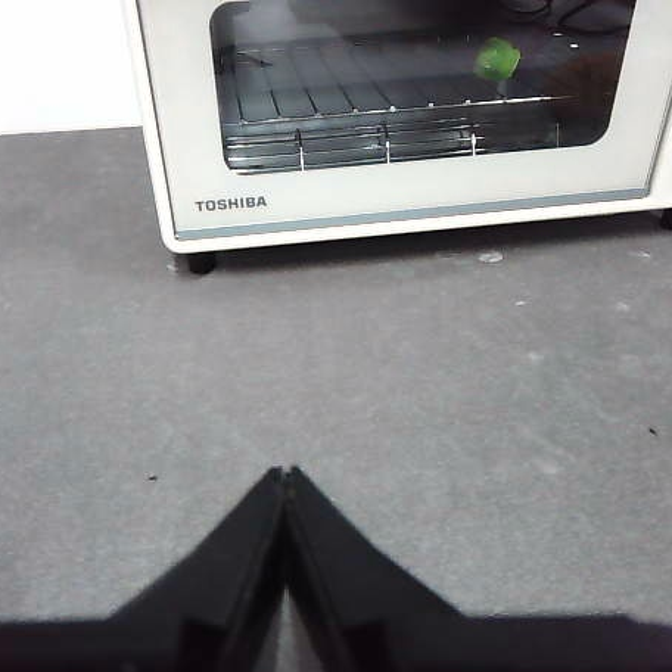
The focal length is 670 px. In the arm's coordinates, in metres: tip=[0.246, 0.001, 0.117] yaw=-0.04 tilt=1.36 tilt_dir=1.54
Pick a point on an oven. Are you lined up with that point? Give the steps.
Oven: at (582, 136)
Going straight down, the gripper lands: below the image
Error right in the image ~ 0.171 m
Error up in the image ~ 0.311 m
Image right, in the arm's axes = (cos(yaw), sin(yaw)) = (cos(-0.04), sin(-0.04)) = (0.999, -0.040)
Image up, in the arm's axes = (-sin(yaw), cos(yaw)) = (0.040, 0.999)
Move = error right * image right + error up * image up = 0.171 * (0.999, -0.040) + 0.311 * (0.040, 0.999) = (0.183, 0.304) m
Target = tip + move = (0.246, 0.001) + (0.183, 0.304) = (0.429, 0.305) m
Distance to move = sqrt(0.183**2 + 0.304**2) = 0.355 m
Lined up (within 0.02 m)? 0.355 >= 0.02, so no
